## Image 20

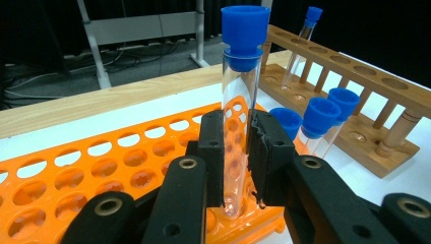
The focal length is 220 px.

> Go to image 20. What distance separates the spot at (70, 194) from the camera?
Approximately 142 millimeters.
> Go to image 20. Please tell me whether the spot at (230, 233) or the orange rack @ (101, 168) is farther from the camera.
The orange rack @ (101, 168).
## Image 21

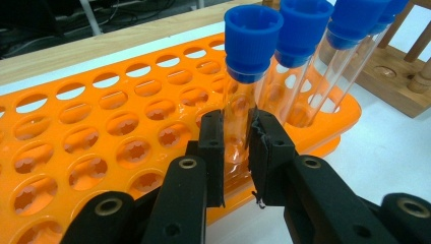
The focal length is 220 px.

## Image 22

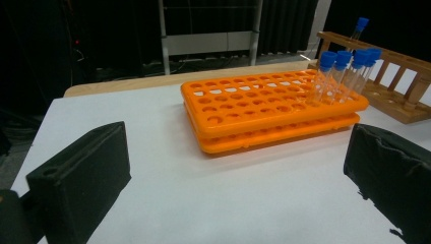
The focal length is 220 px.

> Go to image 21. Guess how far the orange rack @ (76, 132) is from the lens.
Approximately 121 millimeters.
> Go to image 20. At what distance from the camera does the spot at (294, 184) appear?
Approximately 68 millimeters.
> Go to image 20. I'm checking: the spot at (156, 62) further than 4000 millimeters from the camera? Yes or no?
No.
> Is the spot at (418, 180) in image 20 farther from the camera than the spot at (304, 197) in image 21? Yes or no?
Yes.
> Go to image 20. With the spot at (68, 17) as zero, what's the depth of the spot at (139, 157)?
Approximately -1460 millimeters.
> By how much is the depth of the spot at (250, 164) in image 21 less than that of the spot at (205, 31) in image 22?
1945 millimeters.
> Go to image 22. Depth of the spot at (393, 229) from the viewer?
Approximately 184 millimeters.
